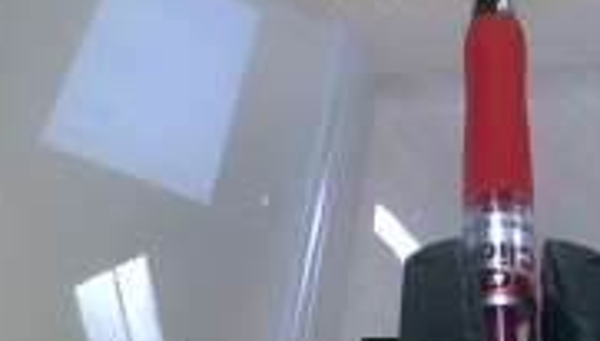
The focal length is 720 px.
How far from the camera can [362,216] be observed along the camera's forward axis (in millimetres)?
173

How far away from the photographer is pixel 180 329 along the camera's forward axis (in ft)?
0.446

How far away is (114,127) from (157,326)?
3.9 cm

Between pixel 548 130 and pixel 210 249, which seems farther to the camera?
pixel 548 130

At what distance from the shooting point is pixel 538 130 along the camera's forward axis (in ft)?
0.569

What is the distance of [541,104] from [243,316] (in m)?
0.092

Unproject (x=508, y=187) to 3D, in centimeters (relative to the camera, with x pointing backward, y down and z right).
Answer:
(-10.8, 0.2, 3.2)

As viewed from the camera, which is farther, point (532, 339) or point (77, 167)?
point (77, 167)

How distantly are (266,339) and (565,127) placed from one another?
89mm

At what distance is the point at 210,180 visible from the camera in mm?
152

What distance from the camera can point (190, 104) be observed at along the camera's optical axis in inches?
6.20

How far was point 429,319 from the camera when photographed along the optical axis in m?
0.081

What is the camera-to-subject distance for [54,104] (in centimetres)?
14.3

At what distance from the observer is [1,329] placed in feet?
0.396

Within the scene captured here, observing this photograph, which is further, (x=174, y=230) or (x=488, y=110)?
(x=174, y=230)

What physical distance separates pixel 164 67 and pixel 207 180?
25 millimetres

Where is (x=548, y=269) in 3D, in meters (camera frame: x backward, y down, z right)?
(-0.092, 0.013, 0.033)

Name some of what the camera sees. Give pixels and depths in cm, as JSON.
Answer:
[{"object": "red pen", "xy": [495, 110], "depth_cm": 12.2}]
